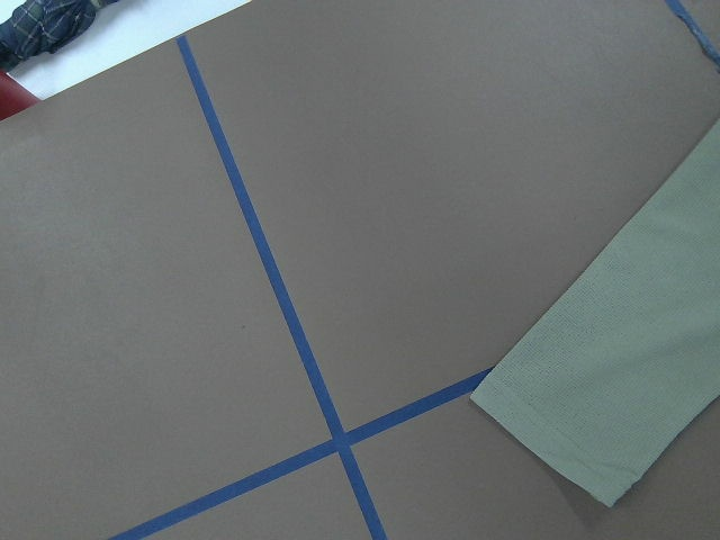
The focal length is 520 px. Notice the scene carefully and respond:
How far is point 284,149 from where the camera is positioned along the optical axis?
0.454m

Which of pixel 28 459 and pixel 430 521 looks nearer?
pixel 430 521

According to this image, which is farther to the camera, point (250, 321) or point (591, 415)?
point (250, 321)

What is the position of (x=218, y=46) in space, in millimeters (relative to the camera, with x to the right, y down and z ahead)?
(-132, -210, 486)

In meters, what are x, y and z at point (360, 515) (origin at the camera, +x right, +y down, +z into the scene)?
(0.000, 0.177, 0.382)

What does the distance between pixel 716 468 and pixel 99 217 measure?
20.50 inches

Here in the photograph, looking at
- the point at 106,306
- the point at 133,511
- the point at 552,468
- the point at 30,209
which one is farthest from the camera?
the point at 30,209

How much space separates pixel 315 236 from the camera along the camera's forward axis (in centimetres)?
43.3

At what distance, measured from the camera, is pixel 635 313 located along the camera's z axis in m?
0.387

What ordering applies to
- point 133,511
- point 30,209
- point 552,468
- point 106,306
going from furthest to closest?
1. point 30,209
2. point 106,306
3. point 133,511
4. point 552,468

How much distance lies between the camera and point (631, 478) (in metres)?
0.361

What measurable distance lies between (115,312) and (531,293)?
1.116 ft

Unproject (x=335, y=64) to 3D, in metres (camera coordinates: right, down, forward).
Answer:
(-0.022, -0.186, 0.466)

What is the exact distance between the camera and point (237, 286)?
17.00 inches

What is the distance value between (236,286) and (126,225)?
11.8cm

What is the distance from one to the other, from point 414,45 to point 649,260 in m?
0.264

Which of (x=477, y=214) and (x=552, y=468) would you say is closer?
(x=552, y=468)

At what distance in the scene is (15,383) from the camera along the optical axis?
1.436 feet

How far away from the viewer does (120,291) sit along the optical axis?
1.456ft

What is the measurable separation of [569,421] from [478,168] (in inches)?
8.13

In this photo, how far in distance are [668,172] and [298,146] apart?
0.982ft

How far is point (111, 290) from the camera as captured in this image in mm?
445

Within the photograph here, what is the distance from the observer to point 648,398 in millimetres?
373
